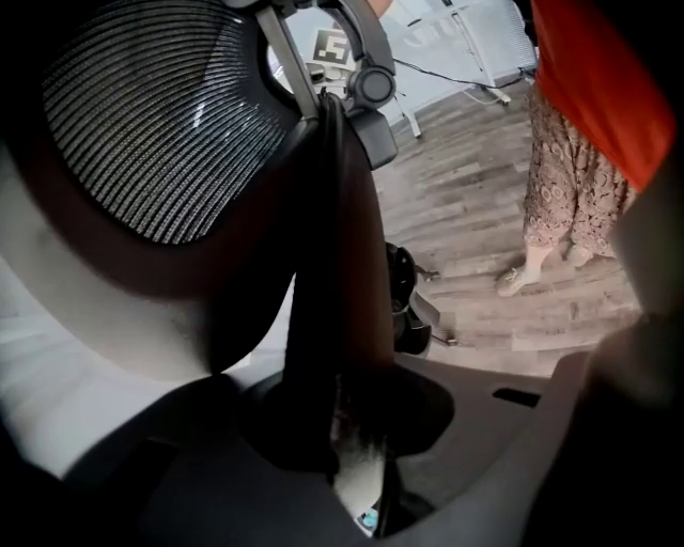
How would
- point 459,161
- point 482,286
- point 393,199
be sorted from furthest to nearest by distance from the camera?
1. point 393,199
2. point 459,161
3. point 482,286

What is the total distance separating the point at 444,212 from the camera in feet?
3.044

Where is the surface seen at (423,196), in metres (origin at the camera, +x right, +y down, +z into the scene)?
(0.610, -0.575, 1.065)

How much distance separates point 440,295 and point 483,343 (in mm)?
345

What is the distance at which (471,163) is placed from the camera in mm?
816

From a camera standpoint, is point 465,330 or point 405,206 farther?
point 405,206

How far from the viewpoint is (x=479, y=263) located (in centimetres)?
71.6

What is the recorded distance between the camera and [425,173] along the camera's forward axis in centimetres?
108.6

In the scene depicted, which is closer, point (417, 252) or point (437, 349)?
point (437, 349)

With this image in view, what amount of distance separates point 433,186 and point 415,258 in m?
0.575

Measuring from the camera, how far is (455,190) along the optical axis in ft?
2.911

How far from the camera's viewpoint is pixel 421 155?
1147mm

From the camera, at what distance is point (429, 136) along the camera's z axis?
1.121m

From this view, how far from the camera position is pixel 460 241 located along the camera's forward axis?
81.8 centimetres

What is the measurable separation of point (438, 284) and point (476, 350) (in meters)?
0.414

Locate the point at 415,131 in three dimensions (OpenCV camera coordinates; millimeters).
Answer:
(696, -1344, 1167)

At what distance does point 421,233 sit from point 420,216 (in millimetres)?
139
